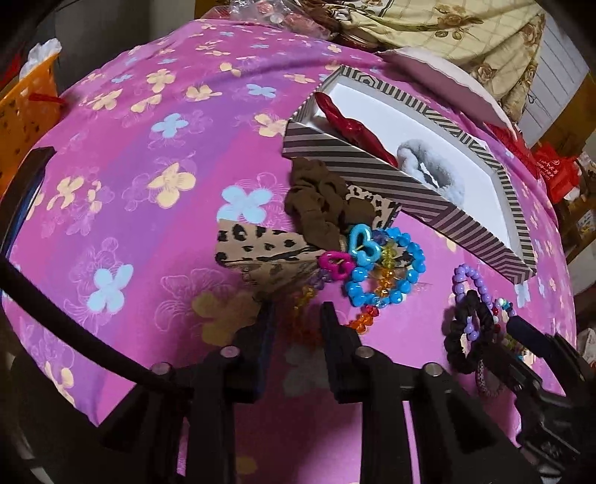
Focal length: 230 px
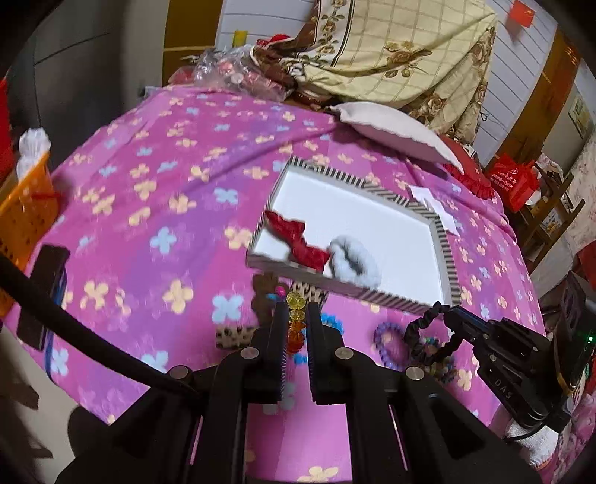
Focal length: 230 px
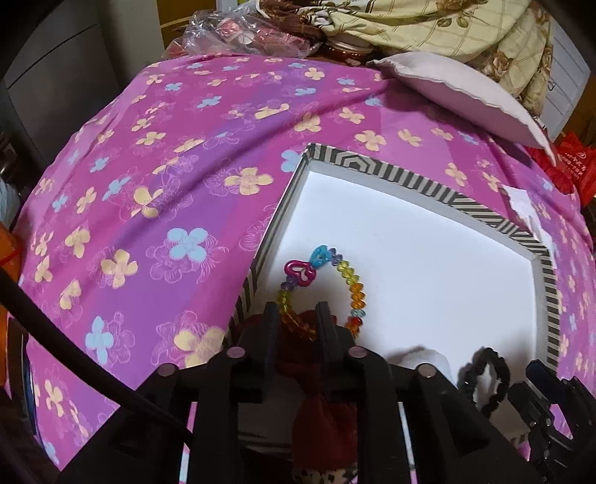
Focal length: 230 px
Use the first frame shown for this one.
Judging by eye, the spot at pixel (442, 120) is 27.1 cm from the camera.
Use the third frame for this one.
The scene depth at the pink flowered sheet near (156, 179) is 19.0 cm.
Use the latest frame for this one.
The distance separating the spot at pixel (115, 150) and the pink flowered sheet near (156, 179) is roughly 16.6 cm.
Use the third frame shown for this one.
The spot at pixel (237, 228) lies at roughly 19.0 cm from the camera.
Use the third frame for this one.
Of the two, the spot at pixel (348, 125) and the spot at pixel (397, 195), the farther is the spot at pixel (348, 125).
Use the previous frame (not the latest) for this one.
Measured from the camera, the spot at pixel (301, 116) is 62.3 cm away.
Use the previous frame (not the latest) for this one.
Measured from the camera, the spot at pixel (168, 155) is 38.1 cm away.
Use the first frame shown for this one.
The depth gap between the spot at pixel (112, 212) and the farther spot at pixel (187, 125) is 5.3 cm.
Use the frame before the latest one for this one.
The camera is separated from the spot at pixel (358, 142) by 59.8 cm.
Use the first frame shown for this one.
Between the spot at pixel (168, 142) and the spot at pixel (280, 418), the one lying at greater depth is the spot at pixel (168, 142).
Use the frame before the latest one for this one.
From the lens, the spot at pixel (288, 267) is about 26.5 cm away.
